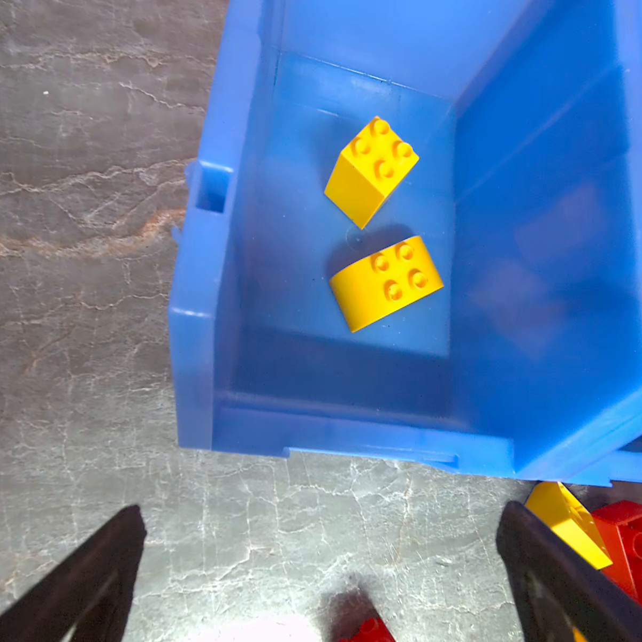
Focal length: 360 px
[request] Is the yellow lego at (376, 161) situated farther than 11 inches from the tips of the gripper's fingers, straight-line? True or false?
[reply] false
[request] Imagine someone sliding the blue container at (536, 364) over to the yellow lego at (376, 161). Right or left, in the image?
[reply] left
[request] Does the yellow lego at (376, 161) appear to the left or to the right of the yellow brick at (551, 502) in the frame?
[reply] left
